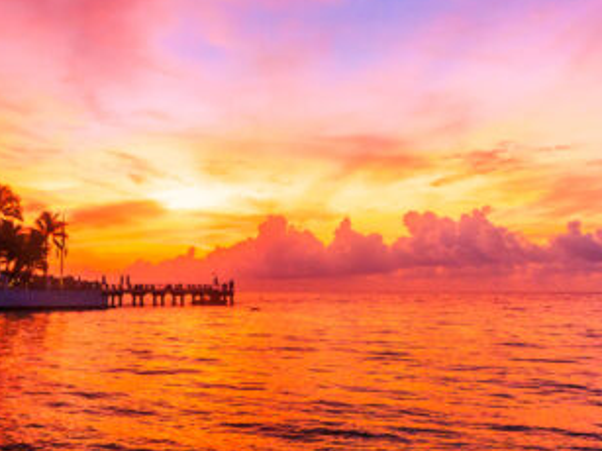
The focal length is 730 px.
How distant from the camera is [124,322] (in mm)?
78384

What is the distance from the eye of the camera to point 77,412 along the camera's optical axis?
22.2m

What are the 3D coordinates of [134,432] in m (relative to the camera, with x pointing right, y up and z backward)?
(-4.61, -5.54, -19.74)

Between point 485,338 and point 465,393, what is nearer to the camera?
point 465,393

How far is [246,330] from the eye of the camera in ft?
229

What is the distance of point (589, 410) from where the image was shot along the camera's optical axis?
1034 inches

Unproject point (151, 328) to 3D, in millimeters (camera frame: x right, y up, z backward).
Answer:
(-14886, -10004, -70716)

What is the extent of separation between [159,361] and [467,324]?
5387cm

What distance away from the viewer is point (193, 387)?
29.3 meters

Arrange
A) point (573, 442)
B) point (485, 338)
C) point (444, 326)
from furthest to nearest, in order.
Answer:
point (444, 326) > point (485, 338) > point (573, 442)

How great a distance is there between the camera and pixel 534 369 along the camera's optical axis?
38447 mm

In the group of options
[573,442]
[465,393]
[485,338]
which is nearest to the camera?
[573,442]

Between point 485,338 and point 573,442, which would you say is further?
point 485,338

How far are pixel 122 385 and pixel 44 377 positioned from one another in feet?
11.9

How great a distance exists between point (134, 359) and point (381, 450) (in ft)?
76.3

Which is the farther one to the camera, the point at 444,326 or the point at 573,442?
the point at 444,326

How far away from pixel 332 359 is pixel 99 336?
22.4m

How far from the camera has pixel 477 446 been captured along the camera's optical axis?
1972 centimetres

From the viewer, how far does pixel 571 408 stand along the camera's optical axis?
26.6 metres

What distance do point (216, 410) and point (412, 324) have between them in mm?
61887

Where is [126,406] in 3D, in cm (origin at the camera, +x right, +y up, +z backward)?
(-585, -592, -2389)

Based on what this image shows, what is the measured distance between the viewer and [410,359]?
139ft

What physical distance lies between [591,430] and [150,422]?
1227cm
